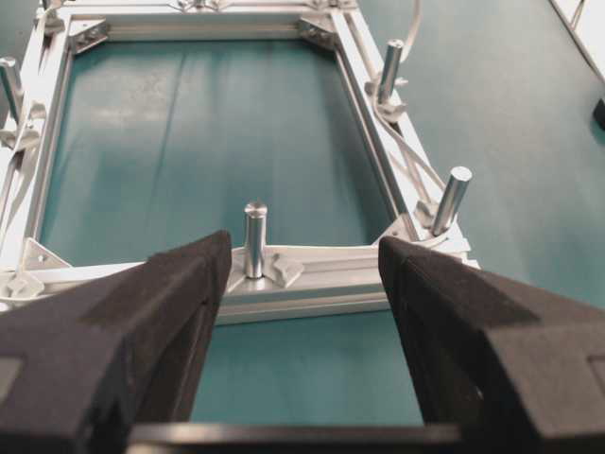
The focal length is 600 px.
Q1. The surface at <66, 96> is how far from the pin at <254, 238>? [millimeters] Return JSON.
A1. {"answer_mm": 278}

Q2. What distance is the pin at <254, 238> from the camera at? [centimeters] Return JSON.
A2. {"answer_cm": 33.2}

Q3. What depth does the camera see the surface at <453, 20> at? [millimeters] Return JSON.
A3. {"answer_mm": 664}

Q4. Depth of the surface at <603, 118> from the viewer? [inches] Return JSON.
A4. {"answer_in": 21.3}

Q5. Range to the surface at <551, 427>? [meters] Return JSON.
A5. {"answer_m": 0.084}

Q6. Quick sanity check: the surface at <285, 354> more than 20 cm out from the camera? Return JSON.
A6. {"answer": true}

